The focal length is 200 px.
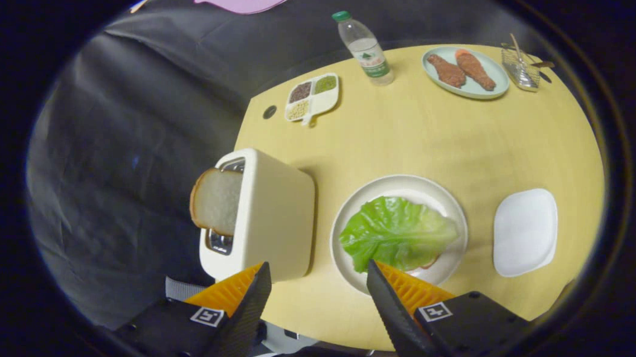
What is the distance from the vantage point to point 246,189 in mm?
242

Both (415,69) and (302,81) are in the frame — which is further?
(302,81)

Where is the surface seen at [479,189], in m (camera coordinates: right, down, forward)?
(0.255, 0.015, 0.237)

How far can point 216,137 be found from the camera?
0.716 meters

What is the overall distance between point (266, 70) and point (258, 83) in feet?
0.243

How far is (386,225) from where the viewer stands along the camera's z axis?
271 mm

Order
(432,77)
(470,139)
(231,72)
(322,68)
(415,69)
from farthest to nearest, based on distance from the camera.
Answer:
(231,72) → (322,68) → (415,69) → (432,77) → (470,139)

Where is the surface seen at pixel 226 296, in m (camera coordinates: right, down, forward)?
(-0.052, 0.075, 0.084)

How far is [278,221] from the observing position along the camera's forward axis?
27.7 centimetres

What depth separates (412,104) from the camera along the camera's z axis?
0.350 m

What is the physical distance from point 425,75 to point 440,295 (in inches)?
19.35

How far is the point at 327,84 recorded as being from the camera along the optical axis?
1.560 ft

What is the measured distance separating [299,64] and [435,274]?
0.812 m

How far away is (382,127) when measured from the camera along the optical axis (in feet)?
1.212

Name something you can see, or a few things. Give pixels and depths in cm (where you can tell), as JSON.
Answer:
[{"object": "glossy white square tray", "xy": [524, 230]}, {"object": "round cream plate", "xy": [449, 200], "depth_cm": 24.0}, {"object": "smooth pale wooden bench", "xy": [412, 140], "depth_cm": 32.7}, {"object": "crinkly green leafy greens", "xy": [397, 233], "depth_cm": 25.9}, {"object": "clear plastic bottle", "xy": [364, 49]}]

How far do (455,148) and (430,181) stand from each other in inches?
3.95

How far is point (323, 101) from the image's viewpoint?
0.456 meters

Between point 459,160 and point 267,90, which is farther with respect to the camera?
point 267,90
